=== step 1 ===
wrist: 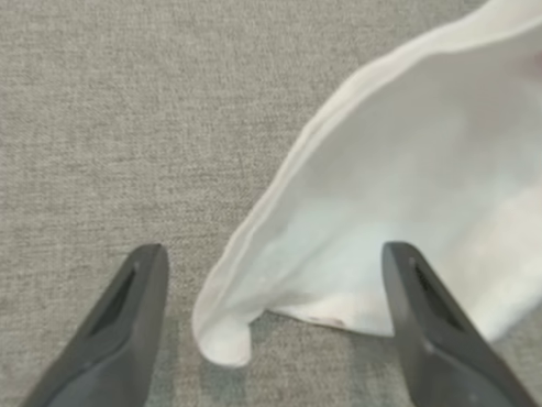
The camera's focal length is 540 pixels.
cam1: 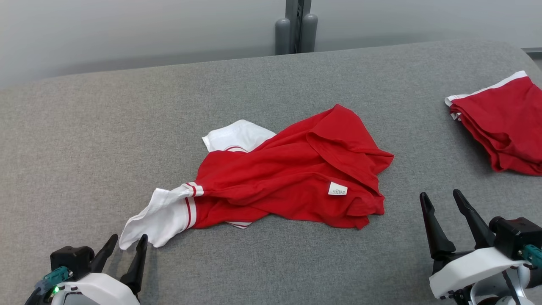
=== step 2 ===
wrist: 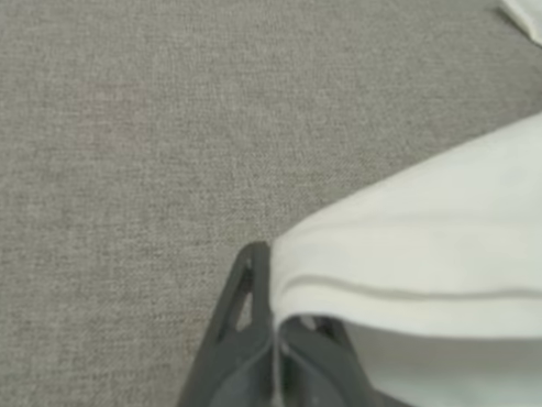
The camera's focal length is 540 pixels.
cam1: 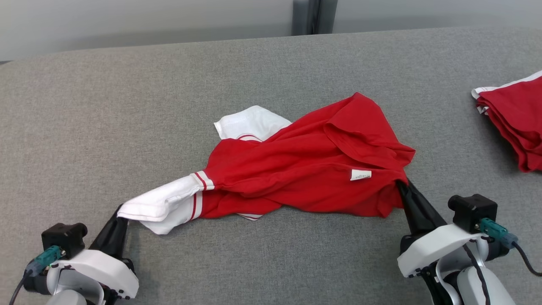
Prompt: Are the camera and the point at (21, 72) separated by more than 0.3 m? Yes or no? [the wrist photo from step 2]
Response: no

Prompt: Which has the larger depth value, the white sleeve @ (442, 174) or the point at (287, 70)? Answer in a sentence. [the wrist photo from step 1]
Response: My answer is the point at (287, 70).

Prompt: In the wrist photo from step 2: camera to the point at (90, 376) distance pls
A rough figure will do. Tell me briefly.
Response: 0.12 m.

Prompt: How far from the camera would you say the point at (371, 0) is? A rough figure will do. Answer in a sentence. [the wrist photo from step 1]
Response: I'd estimate 0.21 m.

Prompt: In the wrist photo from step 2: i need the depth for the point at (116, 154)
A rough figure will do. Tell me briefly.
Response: About 0.16 m.

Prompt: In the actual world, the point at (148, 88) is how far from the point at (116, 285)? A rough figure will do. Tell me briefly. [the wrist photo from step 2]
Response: approx 0.07 m

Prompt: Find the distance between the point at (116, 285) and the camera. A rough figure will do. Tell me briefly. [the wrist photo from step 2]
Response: Close to 0.13 m.

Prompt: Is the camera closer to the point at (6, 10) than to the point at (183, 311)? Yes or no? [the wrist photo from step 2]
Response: no

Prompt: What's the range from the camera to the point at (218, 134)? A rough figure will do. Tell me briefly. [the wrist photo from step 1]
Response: 0.16 m or so.

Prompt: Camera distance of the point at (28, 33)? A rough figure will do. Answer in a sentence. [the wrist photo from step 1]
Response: I'd estimate 0.18 m.

